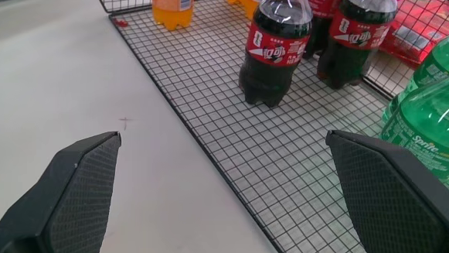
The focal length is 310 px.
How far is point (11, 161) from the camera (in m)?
0.283
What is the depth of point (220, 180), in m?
0.292
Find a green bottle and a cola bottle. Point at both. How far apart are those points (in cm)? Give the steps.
Green bottle: at (434, 69), depth ≈ 29.2 cm
Cola bottle: at (281, 23), depth ≈ 29.7 cm
Difference across the image ≈ 15.4 cm
Depth difference = 29.7 - 29.2 = 0.5 cm
Total distance = √(difference across the image² + depth difference²) = √(15.4² + 0.5²) = 15.4 cm
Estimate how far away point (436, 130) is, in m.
0.217
